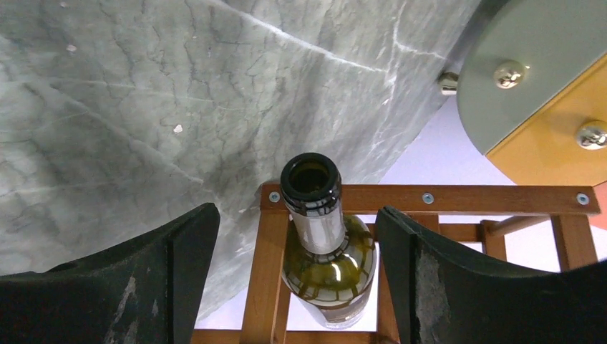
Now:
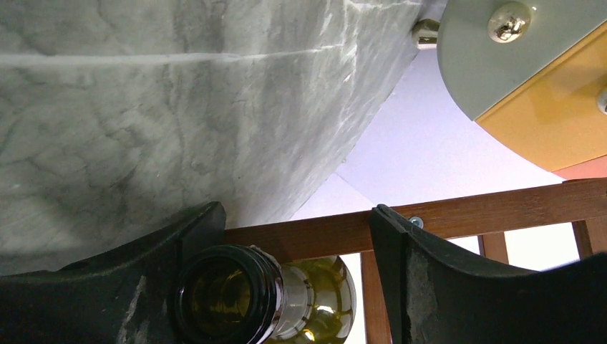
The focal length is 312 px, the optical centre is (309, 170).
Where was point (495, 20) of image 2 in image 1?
[498, 72]
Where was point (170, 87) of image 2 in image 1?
[305, 62]
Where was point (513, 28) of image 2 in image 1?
[511, 78]
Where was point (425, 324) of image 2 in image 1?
on the gripper
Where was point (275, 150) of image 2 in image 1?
[329, 142]
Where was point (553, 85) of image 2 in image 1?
[544, 125]
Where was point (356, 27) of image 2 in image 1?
[398, 62]
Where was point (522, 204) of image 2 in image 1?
[508, 195]
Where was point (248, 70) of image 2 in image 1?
[336, 68]
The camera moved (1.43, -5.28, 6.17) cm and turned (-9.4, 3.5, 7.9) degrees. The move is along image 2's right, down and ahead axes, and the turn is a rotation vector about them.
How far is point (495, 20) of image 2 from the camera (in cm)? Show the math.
Match in image 1: (498, 72)
Lens distortion: small
With the camera's turn undone = (498, 72) rotated by (9.4, -3.5, -7.9) degrees = (466, -9)
Parallax in x = 466 − 495 = -29 px
Pixels from centre = 466 − 309 = 157 px
Depth = (focal length × move right − pixels from centre × move ahead) ÷ parallax = (312 × 1.43 − 157 × 6.17) ÷ (-29) = (446.16 − 968.69) ÷ (-29) = -522.53 ÷ (-29) = 18.0 cm
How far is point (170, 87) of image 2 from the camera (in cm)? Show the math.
Match in image 1: (305, 62)
Lens distortion: small
With the camera's turn undone = (305, 62) rotated by (9.4, -3.5, -7.9) degrees = (265, 3)
Parallax in x = 265 − 170 = 95 px
Pixels from centre = 265 − 309 = -44 px
Depth = (focal length × move right − pixels from centre × move ahead) ÷ parallax = (312 × 1.43 − (-44) × 6.17) ÷ 95 = (446.16 − (-271.48)) ÷ 95 = 717.64 ÷ 95 = 7.6 cm
